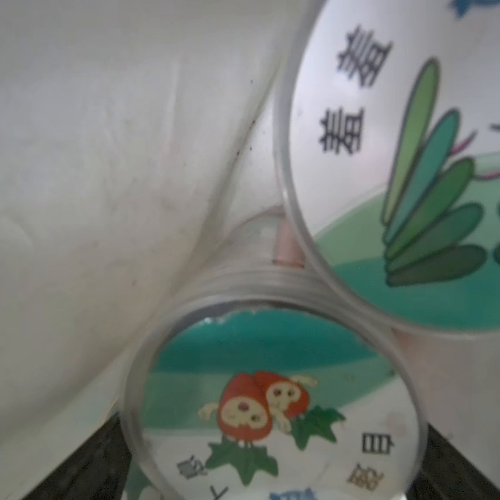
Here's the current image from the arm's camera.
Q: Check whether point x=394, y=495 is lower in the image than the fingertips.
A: yes
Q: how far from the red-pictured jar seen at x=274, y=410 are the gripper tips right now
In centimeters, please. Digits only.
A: 2.6
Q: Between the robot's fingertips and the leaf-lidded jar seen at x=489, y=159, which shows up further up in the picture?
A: the leaf-lidded jar seen at x=489, y=159
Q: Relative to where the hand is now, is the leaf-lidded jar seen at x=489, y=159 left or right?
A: right
